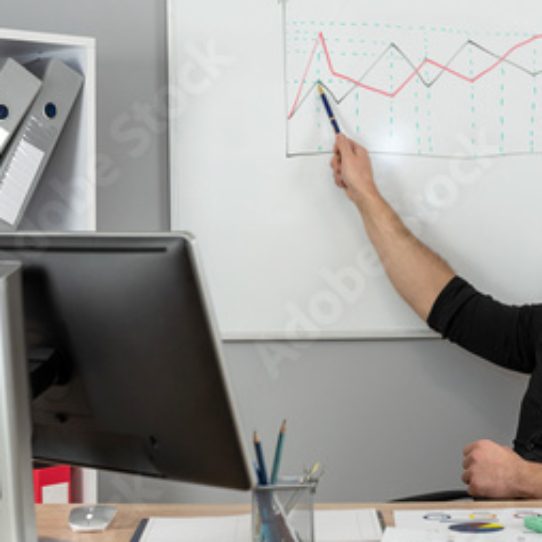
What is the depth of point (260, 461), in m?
1.52
